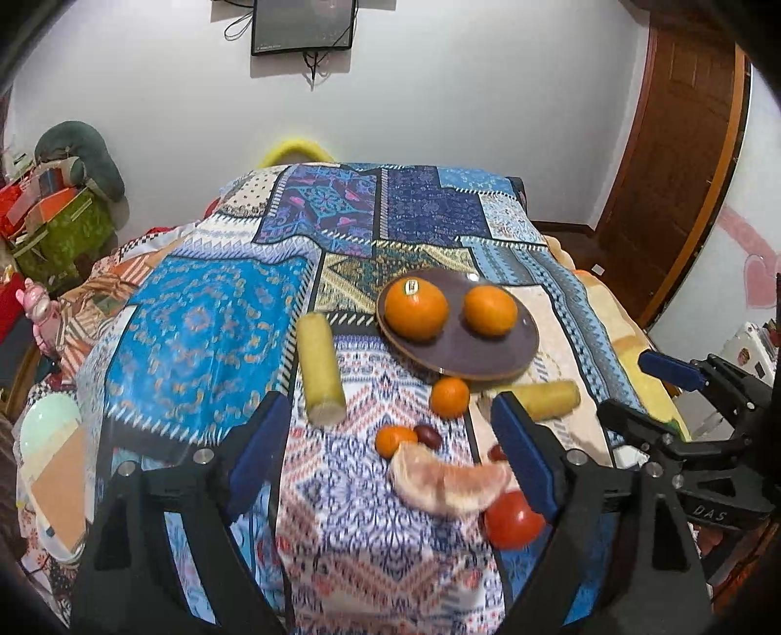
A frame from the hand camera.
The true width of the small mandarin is 3.6 cm.
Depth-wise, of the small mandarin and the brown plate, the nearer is the small mandarin.
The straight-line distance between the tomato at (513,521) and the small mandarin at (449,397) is 12.2 cm.
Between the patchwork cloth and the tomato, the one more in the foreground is the tomato.
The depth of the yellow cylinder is 25.2 cm.
